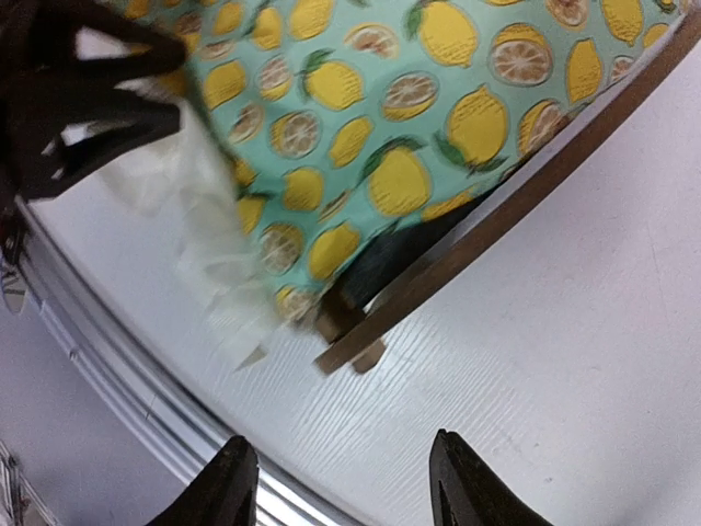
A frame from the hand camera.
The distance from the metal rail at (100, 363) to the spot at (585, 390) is 17 inches.
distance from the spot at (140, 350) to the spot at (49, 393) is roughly 9 inches
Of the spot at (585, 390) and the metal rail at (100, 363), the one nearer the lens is the spot at (585, 390).
